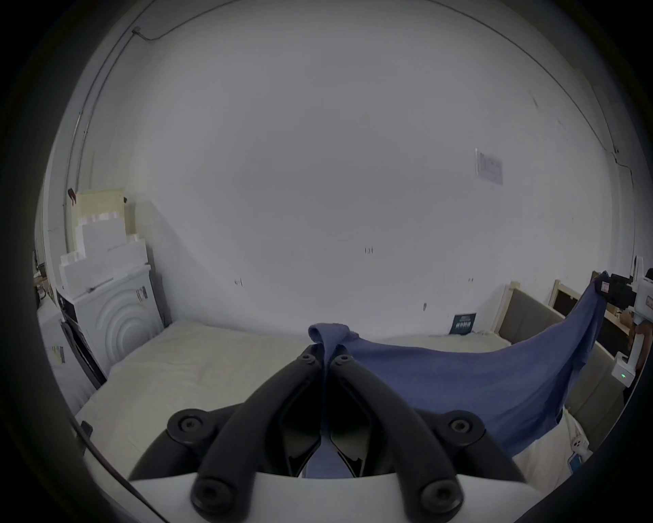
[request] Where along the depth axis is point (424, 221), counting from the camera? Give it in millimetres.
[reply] 804
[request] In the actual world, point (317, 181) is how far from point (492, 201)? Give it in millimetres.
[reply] 925
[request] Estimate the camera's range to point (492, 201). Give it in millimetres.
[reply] 745
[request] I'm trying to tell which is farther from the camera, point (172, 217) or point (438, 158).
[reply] point (172, 217)
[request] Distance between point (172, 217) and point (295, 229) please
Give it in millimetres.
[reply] 757
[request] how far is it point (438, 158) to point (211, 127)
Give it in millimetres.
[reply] 1142
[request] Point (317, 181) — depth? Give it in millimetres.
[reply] 788
